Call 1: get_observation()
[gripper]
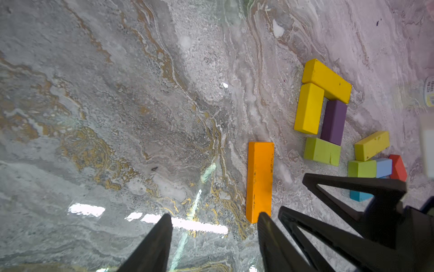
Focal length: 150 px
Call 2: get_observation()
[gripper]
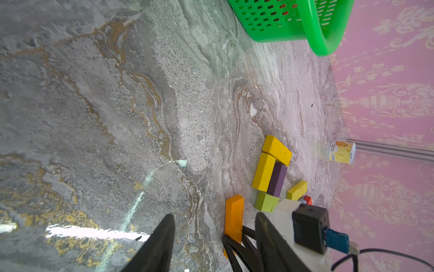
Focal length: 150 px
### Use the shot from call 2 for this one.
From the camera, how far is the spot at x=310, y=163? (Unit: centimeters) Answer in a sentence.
The photo places the spot at x=310, y=163 at a depth of 45.4 cm.

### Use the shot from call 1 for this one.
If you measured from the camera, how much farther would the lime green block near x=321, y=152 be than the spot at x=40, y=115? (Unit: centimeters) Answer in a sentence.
The front-to-back separation from the spot at x=40, y=115 back to the lime green block near x=321, y=152 is 10.5 cm.

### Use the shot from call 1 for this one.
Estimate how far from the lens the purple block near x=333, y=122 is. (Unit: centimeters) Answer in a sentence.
The distance from the camera to the purple block near x=333, y=122 comes out to 22.6 cm.

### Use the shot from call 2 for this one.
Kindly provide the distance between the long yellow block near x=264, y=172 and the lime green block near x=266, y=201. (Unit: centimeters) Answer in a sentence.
The Euclidean distance from the long yellow block near x=264, y=172 to the lime green block near x=266, y=201 measures 5.9 cm.

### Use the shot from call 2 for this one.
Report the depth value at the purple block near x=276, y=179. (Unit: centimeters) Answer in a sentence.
The distance between the lens and the purple block near x=276, y=179 is 30.4 cm.

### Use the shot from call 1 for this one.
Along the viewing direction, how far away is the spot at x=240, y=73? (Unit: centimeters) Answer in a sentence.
The depth of the spot at x=240, y=73 is 17.7 cm.

